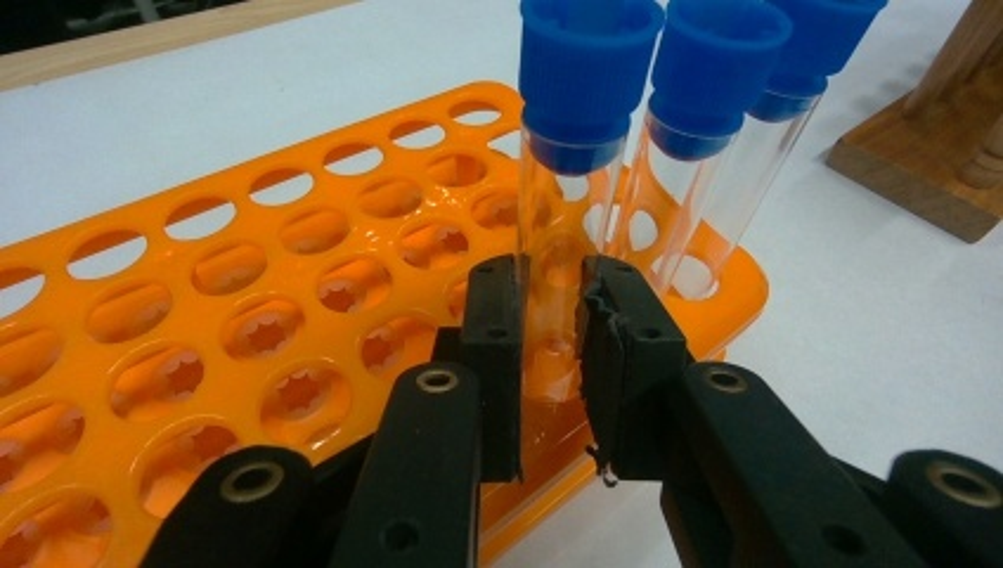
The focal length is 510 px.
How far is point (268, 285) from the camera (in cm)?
12.2
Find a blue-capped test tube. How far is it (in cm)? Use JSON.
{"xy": [736, 192], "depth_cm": 10.2}
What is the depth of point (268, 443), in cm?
9.4
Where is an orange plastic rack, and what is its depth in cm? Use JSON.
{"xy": [221, 313], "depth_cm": 11.7}
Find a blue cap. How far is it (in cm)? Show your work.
Location: (587, 36)
Opposite edges: (519, 87), (642, 87)
Span in the image = 642 - 519 = 123 px
Real span ≈ 1.3 cm
Distance from the camera = focal length * real span / span in the image = 510 * 1.3 / 123 = 5.4 cm
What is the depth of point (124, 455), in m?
0.096
